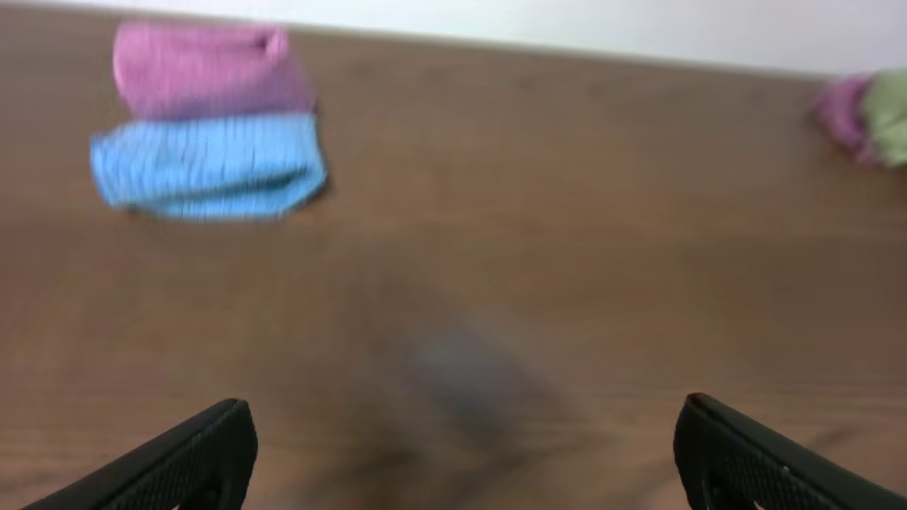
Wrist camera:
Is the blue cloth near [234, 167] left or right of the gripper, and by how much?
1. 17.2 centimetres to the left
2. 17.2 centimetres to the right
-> 1. 17.2 centimetres to the left
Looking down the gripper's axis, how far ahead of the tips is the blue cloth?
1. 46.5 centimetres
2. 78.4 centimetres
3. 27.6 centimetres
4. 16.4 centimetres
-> 3. 27.6 centimetres
